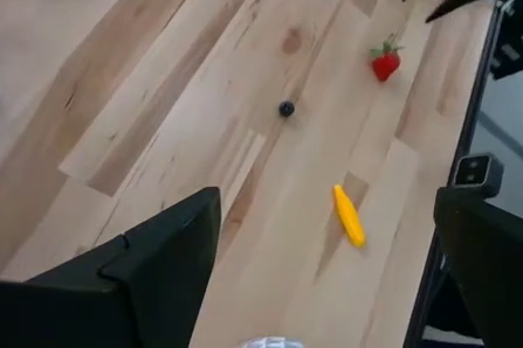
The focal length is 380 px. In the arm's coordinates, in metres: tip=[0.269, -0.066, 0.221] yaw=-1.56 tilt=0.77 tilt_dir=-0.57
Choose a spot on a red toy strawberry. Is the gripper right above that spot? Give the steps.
Red toy strawberry: pixel (386, 61)
Where the gripper would land: (179, 233)
Error right in the image ≈ 0.212 m
Error up in the image ≈ 0.199 m
Image right, in the arm's axes = (cos(yaw), sin(yaw)) = (cos(-1.56), sin(-1.56)) = (0.011, -1.000)
Image up, in the arm's axes = (-sin(yaw), cos(yaw)) = (1.000, 0.011)
Move = error right * image right + error up * image up = 0.212 * (0.011, -1.000) + 0.199 * (1.000, 0.011) = (0.201, -0.210) m
New position = tip + move = (0.269, -0.066) + (0.201, -0.210) = (0.470, -0.276) m
Length of the move = sqrt(0.201^2 + (-0.210)^2) = 0.291 m
Lined up (within 0.02 m)? 0.291 >= 0.02, so no
